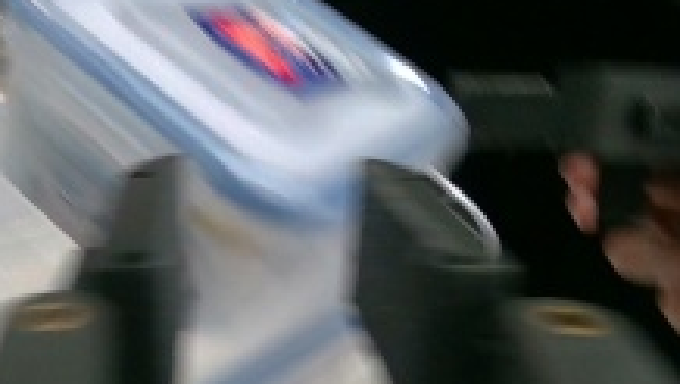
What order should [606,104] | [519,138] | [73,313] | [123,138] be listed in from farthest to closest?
[519,138] > [606,104] > [123,138] > [73,313]

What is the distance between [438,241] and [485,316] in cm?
1.1

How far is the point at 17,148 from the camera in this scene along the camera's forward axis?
16.8cm

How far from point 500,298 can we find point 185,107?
3.38 inches

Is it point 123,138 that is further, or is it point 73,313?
point 123,138

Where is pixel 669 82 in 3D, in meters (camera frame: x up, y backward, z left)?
(0.029, -0.199, -0.086)

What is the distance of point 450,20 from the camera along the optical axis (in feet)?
4.126

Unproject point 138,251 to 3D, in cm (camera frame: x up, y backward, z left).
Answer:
(-0.8, -8.3, 2.6)

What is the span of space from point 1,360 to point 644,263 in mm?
263

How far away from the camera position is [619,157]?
7.66 inches

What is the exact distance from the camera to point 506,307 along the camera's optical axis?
0.279 ft

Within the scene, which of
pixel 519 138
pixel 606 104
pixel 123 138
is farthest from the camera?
pixel 519 138

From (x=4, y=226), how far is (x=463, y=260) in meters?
0.121

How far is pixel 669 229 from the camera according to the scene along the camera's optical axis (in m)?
0.279

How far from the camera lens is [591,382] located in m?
0.070

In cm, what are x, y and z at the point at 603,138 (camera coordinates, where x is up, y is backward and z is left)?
(1.3, -19.2, -6.7)

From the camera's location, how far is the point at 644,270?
11.09 inches

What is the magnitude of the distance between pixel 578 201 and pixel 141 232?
0.228 meters

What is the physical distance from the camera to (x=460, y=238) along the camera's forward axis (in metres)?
0.093

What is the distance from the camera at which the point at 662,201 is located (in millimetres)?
279

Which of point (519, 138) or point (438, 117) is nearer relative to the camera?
point (438, 117)
